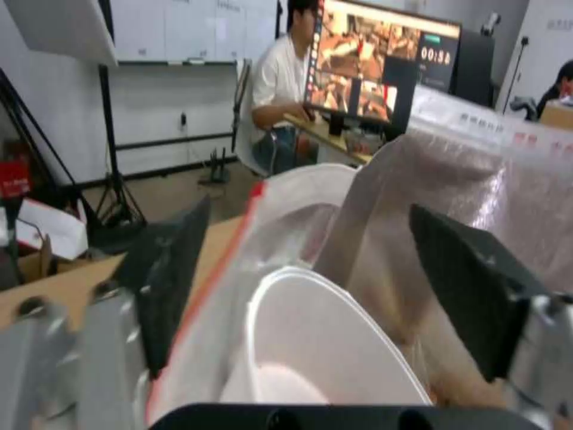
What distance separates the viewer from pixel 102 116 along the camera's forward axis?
8.211 ft

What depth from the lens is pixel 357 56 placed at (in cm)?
129.4

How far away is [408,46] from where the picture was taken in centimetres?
126.0

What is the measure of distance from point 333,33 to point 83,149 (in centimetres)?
231.3

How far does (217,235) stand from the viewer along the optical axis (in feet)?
2.341

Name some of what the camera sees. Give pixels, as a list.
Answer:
- white bowl [317, 347]

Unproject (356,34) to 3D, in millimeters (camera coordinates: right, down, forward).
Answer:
(311, -606, 1287)

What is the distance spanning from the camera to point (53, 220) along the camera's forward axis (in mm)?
1534

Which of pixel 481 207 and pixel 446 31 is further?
pixel 446 31

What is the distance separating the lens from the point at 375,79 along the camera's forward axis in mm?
1292

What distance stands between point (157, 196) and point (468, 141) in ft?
9.075

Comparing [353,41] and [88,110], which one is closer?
[353,41]

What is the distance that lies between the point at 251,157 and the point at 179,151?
1294 millimetres

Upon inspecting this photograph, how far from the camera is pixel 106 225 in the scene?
203.2cm

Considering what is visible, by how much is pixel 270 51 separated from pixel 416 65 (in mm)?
969

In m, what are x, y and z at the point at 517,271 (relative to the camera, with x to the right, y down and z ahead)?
(0.070, 0.013, 0.086)

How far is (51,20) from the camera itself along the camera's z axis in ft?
4.262

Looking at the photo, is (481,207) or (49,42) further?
(49,42)
